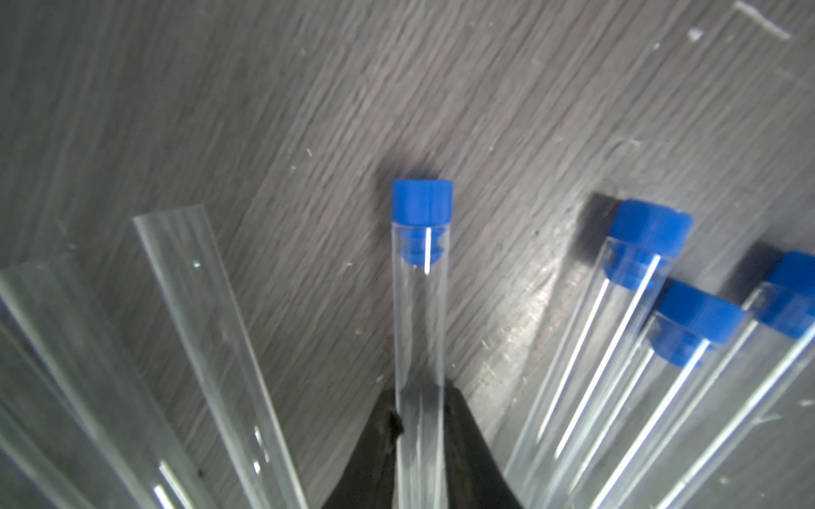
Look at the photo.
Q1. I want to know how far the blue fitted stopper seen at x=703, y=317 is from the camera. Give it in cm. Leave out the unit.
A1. 7.5

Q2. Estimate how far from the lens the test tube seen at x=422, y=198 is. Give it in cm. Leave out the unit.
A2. 7.0

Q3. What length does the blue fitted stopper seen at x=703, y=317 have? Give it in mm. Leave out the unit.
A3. 20

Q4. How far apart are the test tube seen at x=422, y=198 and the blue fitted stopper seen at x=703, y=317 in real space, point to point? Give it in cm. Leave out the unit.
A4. 7.9

